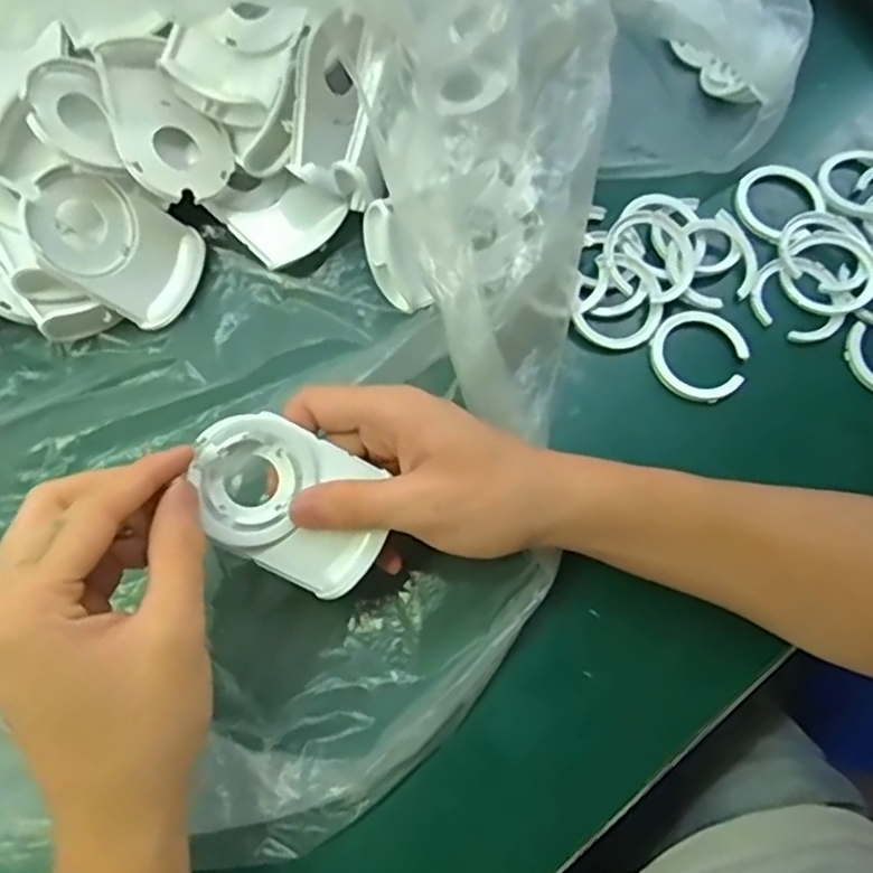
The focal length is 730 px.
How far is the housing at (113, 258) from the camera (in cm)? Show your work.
Opposite edges: (22, 200), (190, 299)
True span ≈ 9.7 cm
Apparent span = √((190 − 22)² + (299 − 200)²) = 195 px
Distance = focal length × true span ÷ apparent span = 730 × 9.7 ÷ 195 = 36.3 cm
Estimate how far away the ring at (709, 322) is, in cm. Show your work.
Opposite edges: (648, 355), (749, 355)
True span ≈ 5.3 cm
Apparent span = 749 − 648 = 101 px
Distance = focal length × true span ÷ apparent span = 730 × 5.3 ÷ 101 = 38.3 cm
